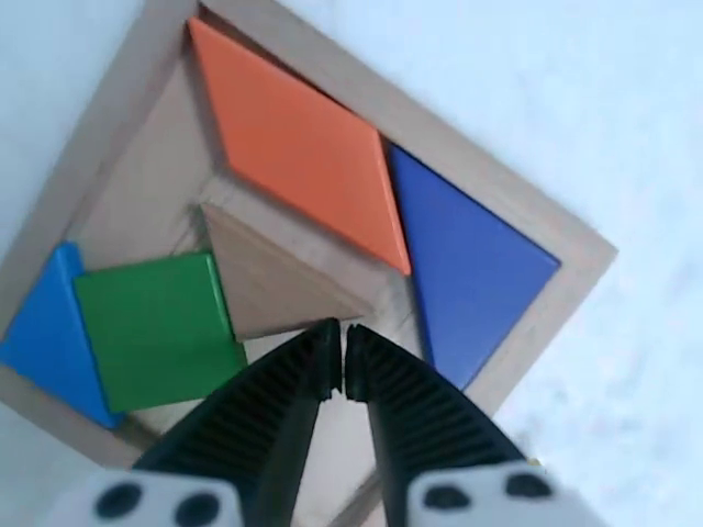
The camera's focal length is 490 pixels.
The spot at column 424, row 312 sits 120 mm from the camera.
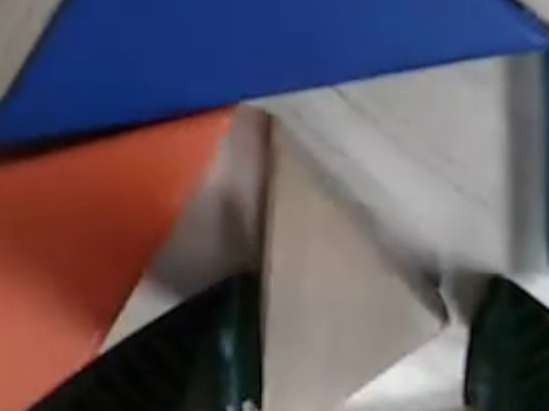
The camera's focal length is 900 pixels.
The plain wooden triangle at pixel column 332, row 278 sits 121 mm from the camera.
